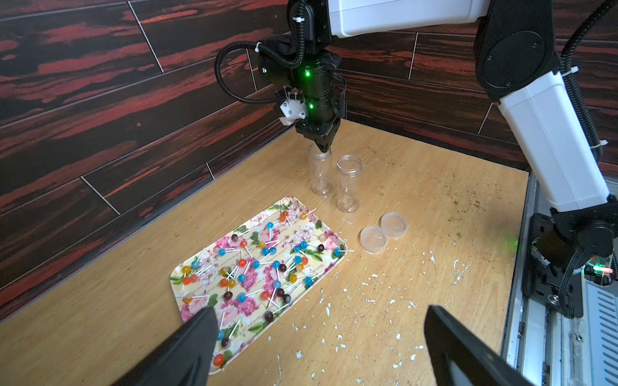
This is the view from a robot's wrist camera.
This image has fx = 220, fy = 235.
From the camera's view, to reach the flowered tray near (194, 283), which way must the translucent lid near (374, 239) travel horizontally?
left
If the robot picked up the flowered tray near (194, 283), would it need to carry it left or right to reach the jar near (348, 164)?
right
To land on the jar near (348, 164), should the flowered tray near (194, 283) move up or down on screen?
up
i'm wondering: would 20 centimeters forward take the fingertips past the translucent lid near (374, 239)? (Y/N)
N
